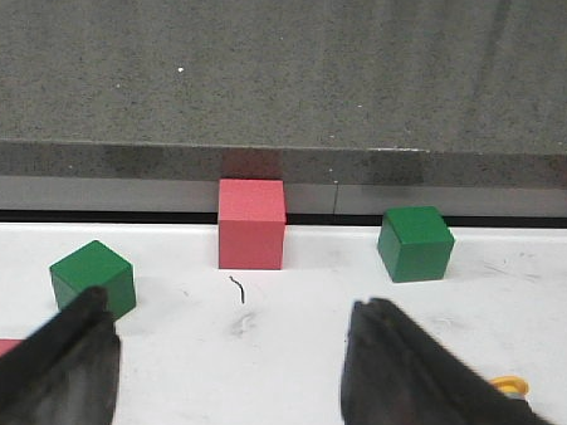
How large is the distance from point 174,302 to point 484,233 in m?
0.319

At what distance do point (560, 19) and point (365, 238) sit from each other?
0.469 meters

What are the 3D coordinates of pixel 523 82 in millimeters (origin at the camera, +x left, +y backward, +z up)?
(-264, -699, 144)

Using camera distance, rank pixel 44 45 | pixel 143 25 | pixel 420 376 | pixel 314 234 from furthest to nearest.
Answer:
pixel 143 25
pixel 44 45
pixel 314 234
pixel 420 376

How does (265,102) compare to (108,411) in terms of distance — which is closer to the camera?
(108,411)

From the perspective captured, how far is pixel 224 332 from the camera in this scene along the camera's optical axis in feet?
1.690

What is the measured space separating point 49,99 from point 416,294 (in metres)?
0.402

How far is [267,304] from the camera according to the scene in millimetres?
542

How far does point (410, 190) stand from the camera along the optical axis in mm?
616

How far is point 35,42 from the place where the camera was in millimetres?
704

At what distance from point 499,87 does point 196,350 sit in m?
0.433

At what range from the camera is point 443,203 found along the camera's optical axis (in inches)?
24.82

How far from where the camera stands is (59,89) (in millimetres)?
622

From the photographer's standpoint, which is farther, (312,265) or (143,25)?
(143,25)

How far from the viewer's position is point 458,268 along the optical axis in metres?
0.594

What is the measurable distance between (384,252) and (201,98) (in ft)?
0.782

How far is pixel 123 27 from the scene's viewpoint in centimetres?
75.3

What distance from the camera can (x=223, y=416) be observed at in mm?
455

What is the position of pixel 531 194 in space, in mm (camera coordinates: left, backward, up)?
(-243, -627, 18)

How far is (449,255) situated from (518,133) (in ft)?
0.482

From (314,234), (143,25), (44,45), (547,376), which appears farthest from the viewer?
(143,25)

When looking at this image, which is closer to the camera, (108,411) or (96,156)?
(108,411)

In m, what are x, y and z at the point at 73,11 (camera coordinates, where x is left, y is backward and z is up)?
(0.272, -0.779, 0.260)
